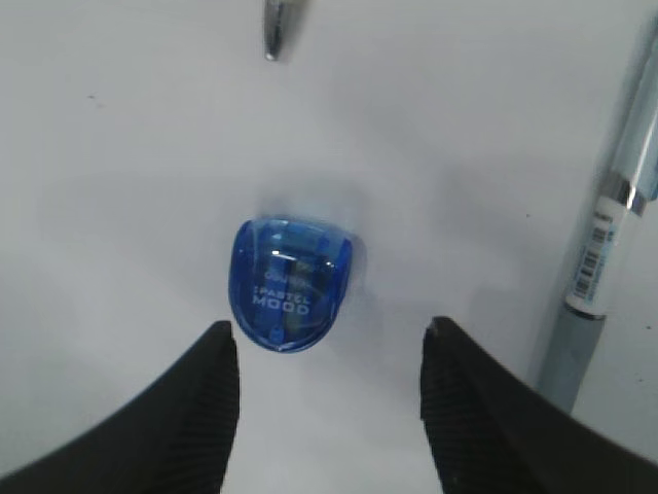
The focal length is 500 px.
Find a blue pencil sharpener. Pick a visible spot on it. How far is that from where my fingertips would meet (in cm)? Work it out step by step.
Where the fingertips would meet: pixel (326, 333), depth ≈ 12.1 cm
Blue pencil sharpener: pixel (290, 285), depth ≈ 15.0 cm
Ahead = object depth − fingertip depth = 15.0 − 12.1 = 2.9 cm
Right of the fingertips ≈ -1.1 cm
Down from the fingertips ≈ -0.8 cm
Straight-line distance = √(ahead² + right² + down²) = √(2.9² + (-1.1)² + (-0.8)²) = 3.2 cm
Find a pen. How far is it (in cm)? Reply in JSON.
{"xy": [614, 232], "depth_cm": 14.1}
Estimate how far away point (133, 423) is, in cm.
7.6
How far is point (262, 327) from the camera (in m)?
0.15
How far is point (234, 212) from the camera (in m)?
0.17
